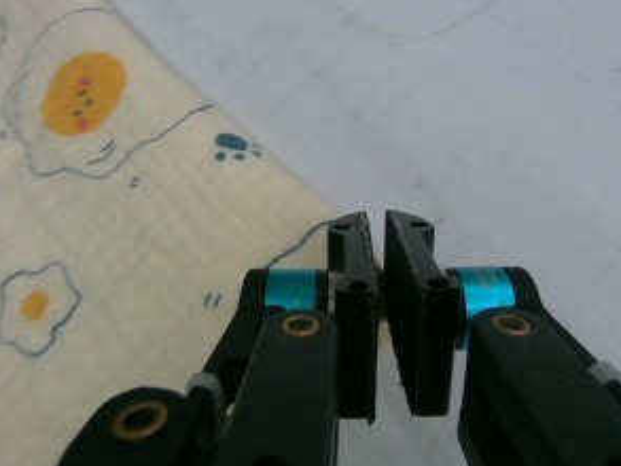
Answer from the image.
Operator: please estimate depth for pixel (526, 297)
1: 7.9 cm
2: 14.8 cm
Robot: 1: 7.9 cm
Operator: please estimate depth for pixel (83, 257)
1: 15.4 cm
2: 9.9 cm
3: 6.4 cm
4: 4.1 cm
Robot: 1: 15.4 cm
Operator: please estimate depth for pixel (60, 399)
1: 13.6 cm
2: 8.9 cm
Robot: 1: 13.6 cm
